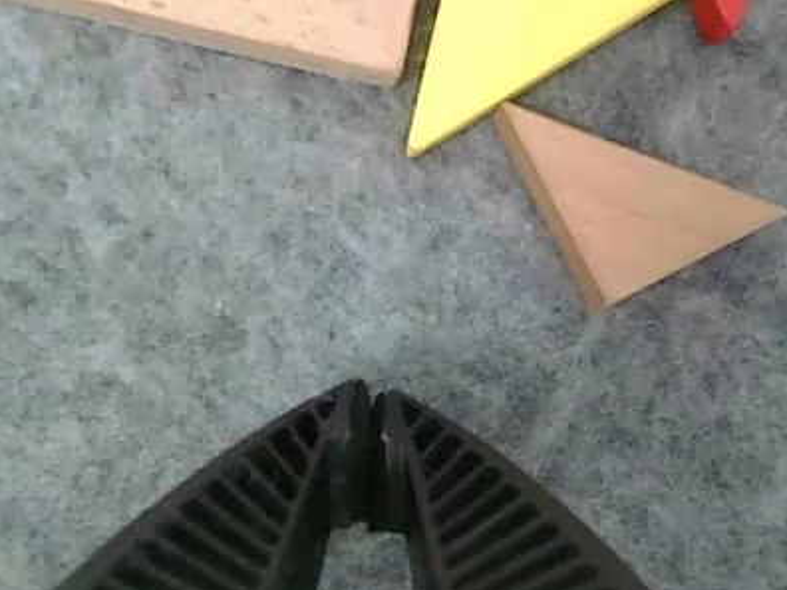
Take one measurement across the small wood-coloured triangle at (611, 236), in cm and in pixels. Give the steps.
Actual size ≈ 2.4 cm
Edge pixels: (587, 301), (643, 155)
Size in the image = √((643 − 587)² + (301 − 155)²) = 156 px
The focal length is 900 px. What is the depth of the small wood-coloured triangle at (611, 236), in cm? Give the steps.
Distance = focal length × actual size / size in the image = 900 × 2.4 / 156 = 13.8 cm
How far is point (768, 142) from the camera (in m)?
0.15
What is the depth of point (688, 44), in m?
0.15
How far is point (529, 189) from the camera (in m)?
0.14
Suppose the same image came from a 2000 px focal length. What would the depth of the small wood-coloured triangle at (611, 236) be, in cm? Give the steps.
Distance = focal length × actual size / size in the image = 2000 × 2.4 / 156 = 30.8 cm
